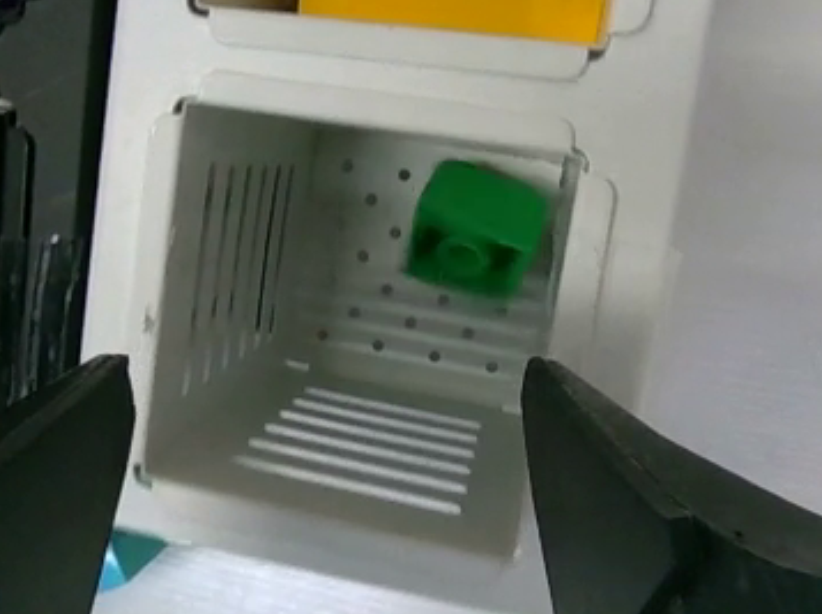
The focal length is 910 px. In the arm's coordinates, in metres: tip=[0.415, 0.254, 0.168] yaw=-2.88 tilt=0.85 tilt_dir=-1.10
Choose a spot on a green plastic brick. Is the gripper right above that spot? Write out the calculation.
Green plastic brick: pixel (477, 231)
Spot straight below the gripper: (438, 309)
Error right in the image ~ 0.014 m
Error up in the image ~ 0.024 m
Image right, in the arm's axes = (cos(yaw), sin(yaw)) = (cos(-2.88), sin(-2.88)) = (-0.966, -0.259)
Image up, in the arm's axes = (-sin(yaw), cos(yaw)) = (0.259, -0.966)
Move = error right * image right + error up * image up = 0.014 * (-0.966, -0.259) + 0.024 * (0.259, -0.966) = (-0.007, -0.027) m
Target = tip + move = (0.415, 0.254) + (-0.007, -0.027) = (0.408, 0.227) m
Distance to move = sqrt((-0.007)**2 + (-0.027)**2) = 0.028 m
Lined up (within 0.02 m)? 0.028 >= 0.02, so no
